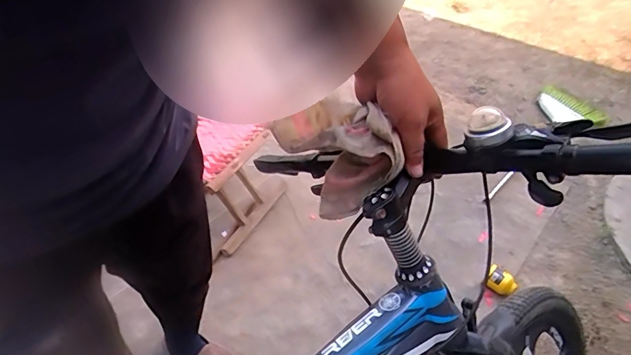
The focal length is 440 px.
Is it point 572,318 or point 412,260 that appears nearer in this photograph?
point 412,260

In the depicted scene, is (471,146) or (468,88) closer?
(471,146)

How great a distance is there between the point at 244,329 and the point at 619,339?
0.958 metres

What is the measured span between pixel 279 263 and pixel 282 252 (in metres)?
0.036

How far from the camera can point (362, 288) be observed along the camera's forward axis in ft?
3.857

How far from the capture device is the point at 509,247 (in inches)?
51.13

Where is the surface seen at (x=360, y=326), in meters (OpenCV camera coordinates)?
(0.051, 0.170, 0.501)

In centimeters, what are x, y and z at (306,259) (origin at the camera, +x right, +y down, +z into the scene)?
(-2.5, 23.1, 123.8)

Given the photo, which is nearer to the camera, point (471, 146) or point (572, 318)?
point (471, 146)

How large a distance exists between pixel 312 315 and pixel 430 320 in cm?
64.8

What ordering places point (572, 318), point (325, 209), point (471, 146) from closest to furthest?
1. point (471, 146)
2. point (325, 209)
3. point (572, 318)

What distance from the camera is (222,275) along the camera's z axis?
121.9 cm

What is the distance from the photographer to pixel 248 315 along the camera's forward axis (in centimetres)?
114.2

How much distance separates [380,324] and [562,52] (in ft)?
7.178

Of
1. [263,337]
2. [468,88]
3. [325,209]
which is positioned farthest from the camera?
[468,88]

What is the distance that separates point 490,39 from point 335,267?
148.9 centimetres

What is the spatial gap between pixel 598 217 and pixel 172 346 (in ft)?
4.175

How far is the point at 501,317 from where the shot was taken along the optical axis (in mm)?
661

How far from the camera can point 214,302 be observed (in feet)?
3.816

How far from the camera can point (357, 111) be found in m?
0.492

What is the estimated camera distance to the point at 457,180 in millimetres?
1504

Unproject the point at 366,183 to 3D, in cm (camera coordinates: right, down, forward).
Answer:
(5.5, 0.7, 47.1)

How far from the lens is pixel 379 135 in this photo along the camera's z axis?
1.489 feet
